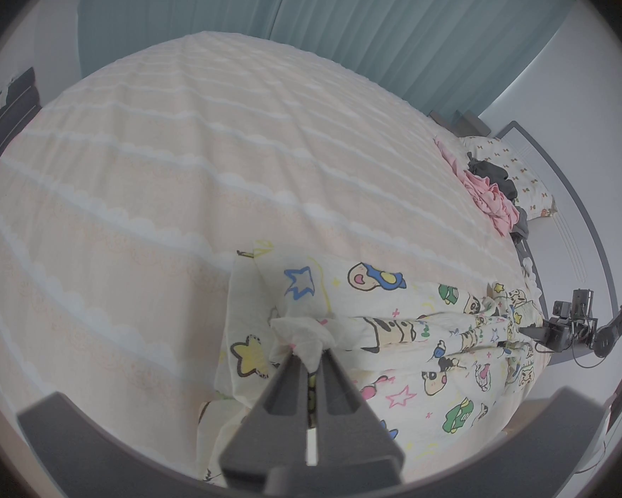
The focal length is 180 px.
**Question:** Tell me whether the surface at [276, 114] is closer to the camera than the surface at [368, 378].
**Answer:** No

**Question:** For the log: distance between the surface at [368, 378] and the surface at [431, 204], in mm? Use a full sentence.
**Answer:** The straight-line distance between the surface at [368, 378] and the surface at [431, 204] is 309 millimeters.

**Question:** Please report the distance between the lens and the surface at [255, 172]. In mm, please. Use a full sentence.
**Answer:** In this image, the depth of the surface at [255, 172] is roughly 173 millimeters.

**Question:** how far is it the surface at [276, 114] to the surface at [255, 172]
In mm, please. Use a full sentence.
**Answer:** The direct distance between the surface at [276, 114] and the surface at [255, 172] works out to 141 millimeters.

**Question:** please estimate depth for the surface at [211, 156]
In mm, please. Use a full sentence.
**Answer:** The estimated depth of the surface at [211, 156] from the camera is 162 millimeters.

